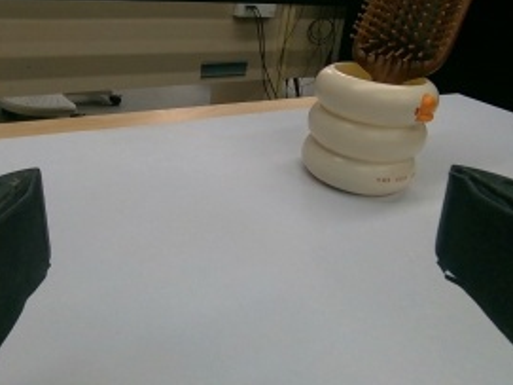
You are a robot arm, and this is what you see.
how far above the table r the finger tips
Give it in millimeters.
The tips are 123 millimeters up.
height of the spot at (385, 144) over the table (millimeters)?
It's 52 millimeters up.
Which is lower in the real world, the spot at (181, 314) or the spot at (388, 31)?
It's the spot at (181, 314).
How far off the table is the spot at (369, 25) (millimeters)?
It's 134 millimeters up.
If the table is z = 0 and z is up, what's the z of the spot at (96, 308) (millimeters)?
Its height is 0 millimeters.
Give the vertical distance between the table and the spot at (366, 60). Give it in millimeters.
Its height is 106 millimeters.
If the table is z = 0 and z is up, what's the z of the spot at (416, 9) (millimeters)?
It's 151 millimeters up.
